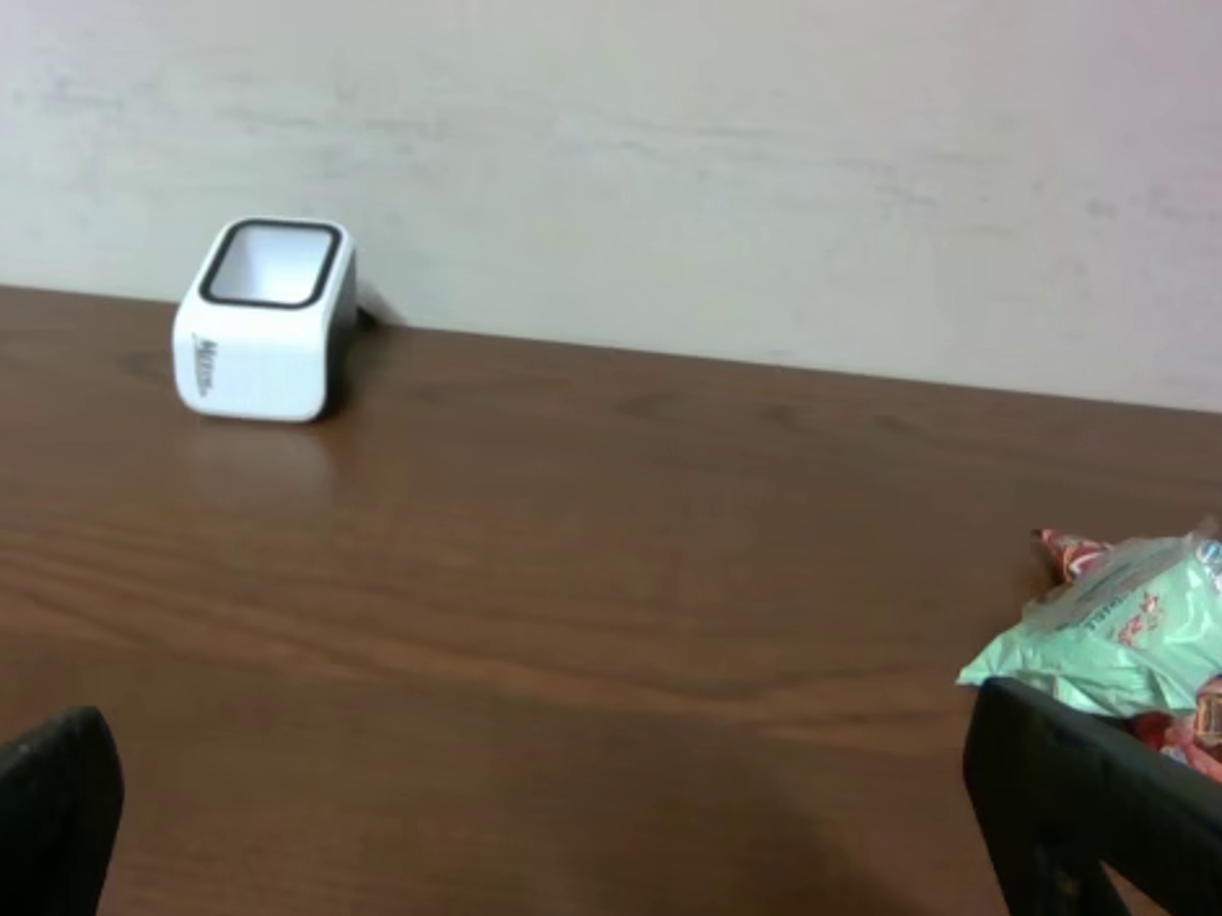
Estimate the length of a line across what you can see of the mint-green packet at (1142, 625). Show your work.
Actual span ≈ 6.7 cm
Opposite edges: (1104, 559), (1191, 707)
Span in the image = √((1191 - 1104)² + (707 - 559)²) = 172 px
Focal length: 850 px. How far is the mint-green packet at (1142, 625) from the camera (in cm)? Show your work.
Depth = focal length × actual span / span in the image = 850 × 6.7 / 172 = 33.1 cm
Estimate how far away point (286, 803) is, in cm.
27.7
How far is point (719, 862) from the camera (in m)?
0.27
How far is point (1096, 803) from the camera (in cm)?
7.4
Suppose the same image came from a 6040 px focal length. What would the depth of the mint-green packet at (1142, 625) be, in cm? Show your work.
Depth = focal length × actual span / span in the image = 6040 × 6.7 / 172 = 235.3 cm
